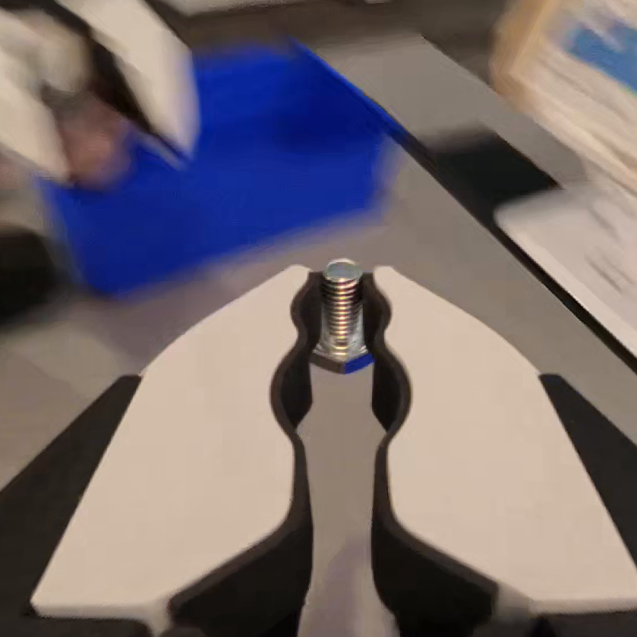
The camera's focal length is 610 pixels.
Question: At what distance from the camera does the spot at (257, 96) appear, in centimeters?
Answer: 67.8 centimeters

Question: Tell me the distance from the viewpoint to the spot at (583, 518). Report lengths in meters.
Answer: 0.072 meters

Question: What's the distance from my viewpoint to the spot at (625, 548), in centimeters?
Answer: 6.8 centimeters

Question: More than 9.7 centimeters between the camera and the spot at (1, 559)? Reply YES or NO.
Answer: NO

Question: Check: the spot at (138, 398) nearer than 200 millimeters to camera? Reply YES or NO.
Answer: YES

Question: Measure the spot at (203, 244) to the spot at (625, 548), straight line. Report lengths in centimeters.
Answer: 49.4 centimeters

